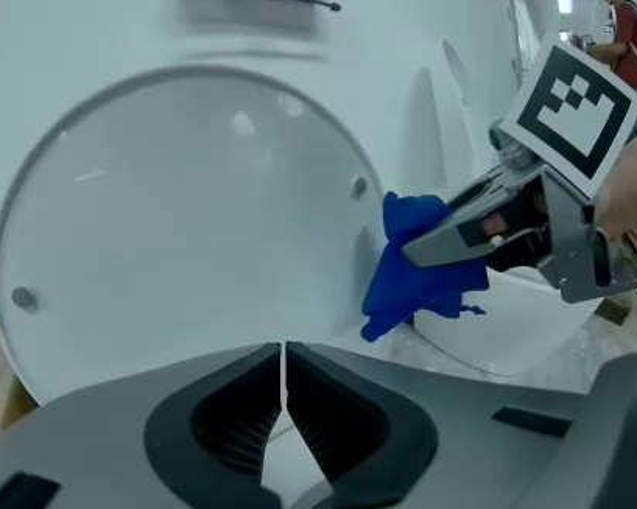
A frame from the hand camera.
Q: How far apart, point to point, are pixel (221, 304) and pixel (95, 92) in meters? Answer in a sentence.
A: The actual distance between pixel (221, 304) and pixel (95, 92) is close to 0.174 meters.
Q: Give the 3D distance separating pixel (263, 210) and the lid at (175, 229). [meters] Answer in a sentence.
A: The estimated distance from the lid at (175, 229) to pixel (263, 210) is 0.069 meters.
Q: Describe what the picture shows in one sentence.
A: A hand-held gripper with a square black-and-white marker holds a blue cloth beside a raised white toilet lid, with another gripper's jaws in the foreground.
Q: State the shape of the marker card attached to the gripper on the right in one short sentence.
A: The marker card is square.
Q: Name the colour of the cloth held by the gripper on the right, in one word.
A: Blue
Q: How much is the distance from the cloth at (411, 268) to pixel (70, 237) in meters? Answer in a sentence.
A: The vector from the cloth at (411, 268) to pixel (70, 237) has a length of 0.252 meters.
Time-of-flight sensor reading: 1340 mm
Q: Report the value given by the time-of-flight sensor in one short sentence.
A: The time-of-flight sensor reads 1340 mm.
